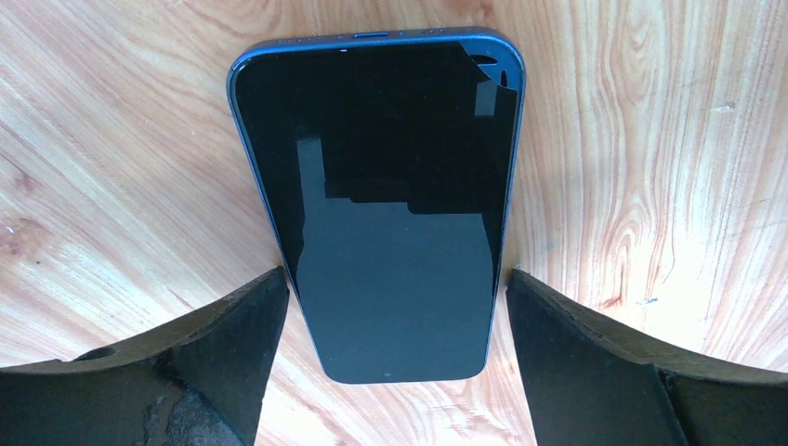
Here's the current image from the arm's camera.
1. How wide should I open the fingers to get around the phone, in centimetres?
Approx. 7.2 cm.
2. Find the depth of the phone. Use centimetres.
Approx. 9.9 cm.
